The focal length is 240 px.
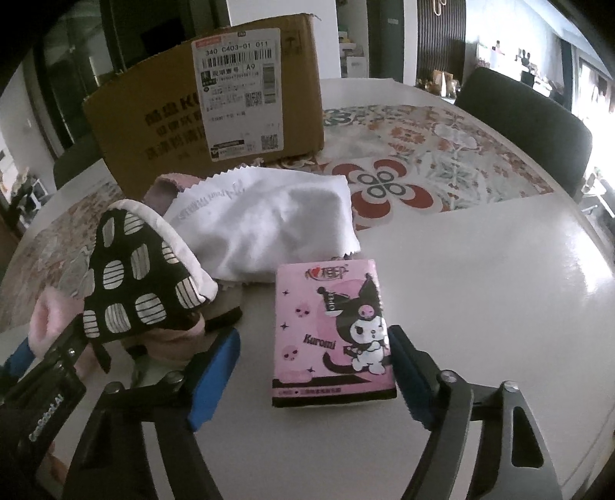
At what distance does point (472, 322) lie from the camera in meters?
0.12

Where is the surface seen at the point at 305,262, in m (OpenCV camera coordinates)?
(-0.003, -0.001, 0.120)

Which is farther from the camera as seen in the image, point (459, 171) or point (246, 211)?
point (459, 171)

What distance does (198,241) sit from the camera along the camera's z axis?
0.11 meters

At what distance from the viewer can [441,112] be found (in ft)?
1.09

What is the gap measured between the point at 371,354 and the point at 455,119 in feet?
1.47

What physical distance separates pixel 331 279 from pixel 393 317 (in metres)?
0.05

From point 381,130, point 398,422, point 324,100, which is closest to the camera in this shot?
point 398,422

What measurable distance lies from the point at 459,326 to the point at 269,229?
124 mm

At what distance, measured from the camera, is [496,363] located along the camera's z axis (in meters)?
0.10

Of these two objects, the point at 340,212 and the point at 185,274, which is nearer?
the point at 185,274

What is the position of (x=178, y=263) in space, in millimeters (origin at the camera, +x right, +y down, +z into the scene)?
(-60, -1, 95)

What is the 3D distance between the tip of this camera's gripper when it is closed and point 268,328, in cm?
2.5

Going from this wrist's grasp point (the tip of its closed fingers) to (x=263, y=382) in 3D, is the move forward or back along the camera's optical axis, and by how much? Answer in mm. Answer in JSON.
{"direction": "back", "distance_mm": 18}

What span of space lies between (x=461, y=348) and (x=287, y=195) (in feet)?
0.43

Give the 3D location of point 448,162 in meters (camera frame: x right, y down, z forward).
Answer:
(0.158, -0.118, 0.220)

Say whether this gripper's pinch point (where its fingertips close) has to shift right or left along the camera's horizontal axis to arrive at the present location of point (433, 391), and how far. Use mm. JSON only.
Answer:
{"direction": "right", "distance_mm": 39}

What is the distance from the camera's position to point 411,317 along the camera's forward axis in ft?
0.41

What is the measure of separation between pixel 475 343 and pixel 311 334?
0.324ft

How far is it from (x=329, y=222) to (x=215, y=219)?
2.40 inches

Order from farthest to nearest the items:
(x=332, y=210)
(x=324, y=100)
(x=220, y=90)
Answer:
(x=324, y=100), (x=220, y=90), (x=332, y=210)

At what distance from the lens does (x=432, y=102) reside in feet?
1.22

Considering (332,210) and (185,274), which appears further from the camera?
(332,210)

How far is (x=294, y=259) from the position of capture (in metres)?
0.13

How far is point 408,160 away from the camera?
0.728ft

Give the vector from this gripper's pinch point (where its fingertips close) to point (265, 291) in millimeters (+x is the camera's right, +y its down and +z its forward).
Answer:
(-29, -20, 14)

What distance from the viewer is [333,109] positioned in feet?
1.10
